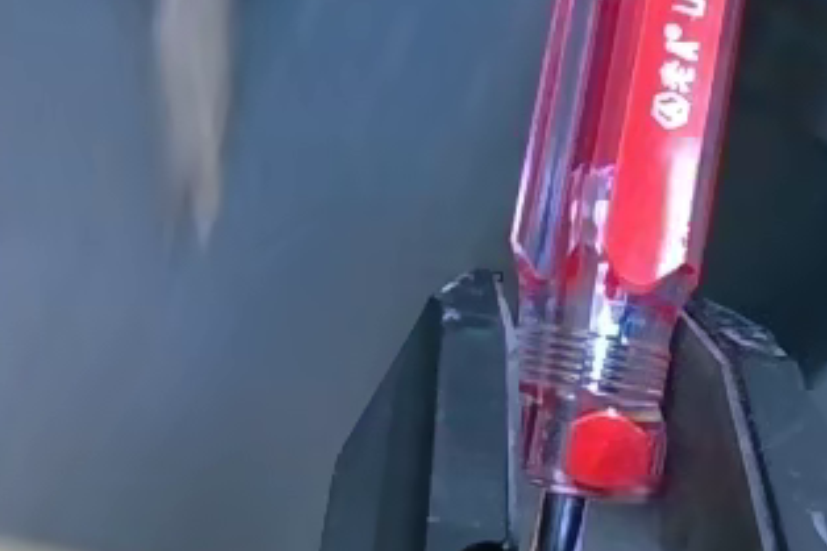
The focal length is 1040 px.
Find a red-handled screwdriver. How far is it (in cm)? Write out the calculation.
Pixel: (638, 64)
Edges: (525, 176), (706, 209)
Apparent size = √((706 - 525)² + (209 - 176)²) = 184 px
Actual size ≈ 2.2 cm
Distance from the camera = focal length × actual size / apparent size = 1040 × 2.2 / 184 = 12.4 cm
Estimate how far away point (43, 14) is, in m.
0.251
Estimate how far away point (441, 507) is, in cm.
8.3
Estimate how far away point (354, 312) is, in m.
0.316
